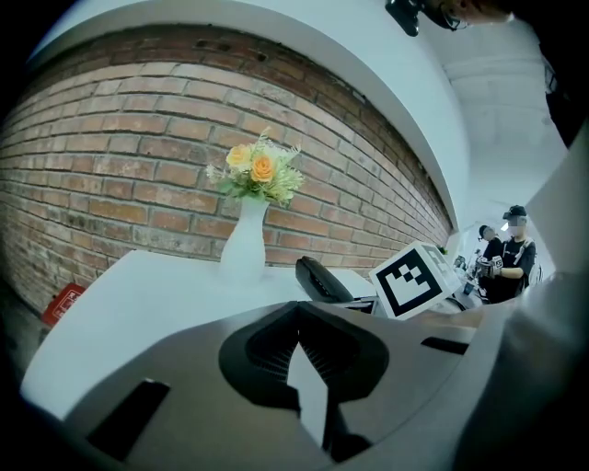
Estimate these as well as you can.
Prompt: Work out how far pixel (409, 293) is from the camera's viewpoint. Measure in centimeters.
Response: 10.5 centimeters

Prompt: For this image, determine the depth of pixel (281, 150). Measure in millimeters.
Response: 230 millimeters

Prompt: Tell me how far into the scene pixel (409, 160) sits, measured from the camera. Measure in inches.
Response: 22.5 inches

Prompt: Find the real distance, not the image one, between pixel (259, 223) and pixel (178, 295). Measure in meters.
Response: 0.219 meters

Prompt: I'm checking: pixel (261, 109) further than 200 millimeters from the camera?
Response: yes

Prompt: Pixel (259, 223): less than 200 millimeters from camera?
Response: no

